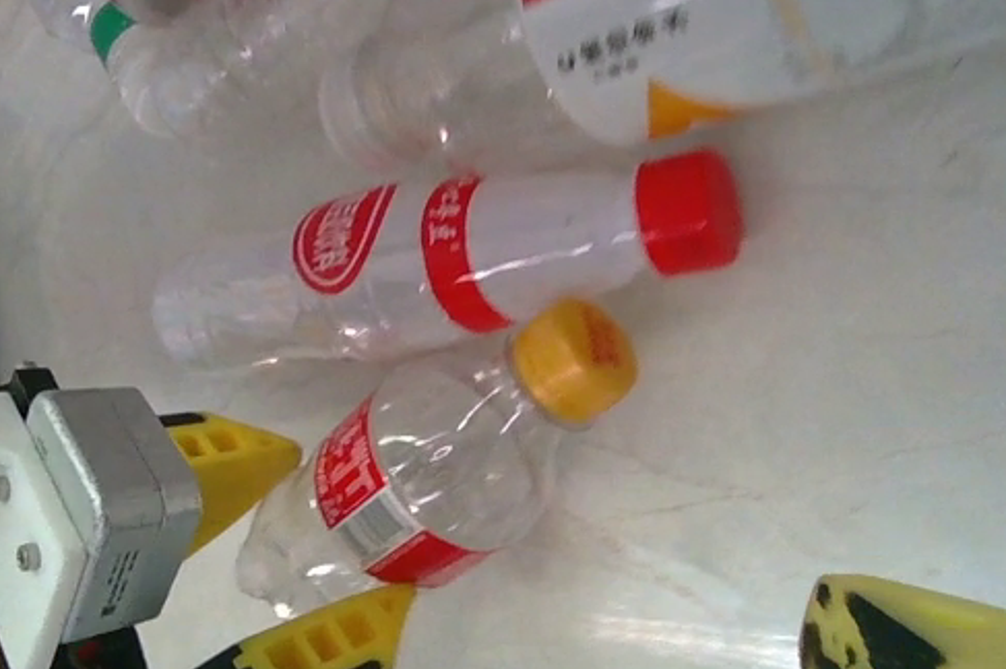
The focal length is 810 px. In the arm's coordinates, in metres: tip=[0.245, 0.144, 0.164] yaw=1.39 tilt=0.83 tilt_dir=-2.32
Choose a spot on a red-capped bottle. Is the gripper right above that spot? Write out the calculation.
Red-capped bottle: pixel (455, 261)
Spot straight below the gripper: (805, 427)
Gap right in the image ≈ -0.076 m
Gap up in the image ≈ 0.043 m
Image right, in the arm's axes = (cos(yaw), sin(yaw)) = (cos(1.39), sin(1.39)) = (0.180, 0.984)
Image up, in the arm's axes = (-sin(yaw), cos(yaw)) = (-0.984, 0.180)
Move = gap right × image right + gap up × image up = -0.076 × (0.180, 0.984) + 0.043 × (-0.984, 0.180) = (-0.056, -0.067) m
New position = tip + move = (0.245, 0.144) + (-0.056, -0.067) = (0.189, 0.077) m
Length of the move = √((-0.056)² + (-0.067)²) = 0.087 m
Lined up (within 0.02 m)? 0.087 ≥ 0.02, so no
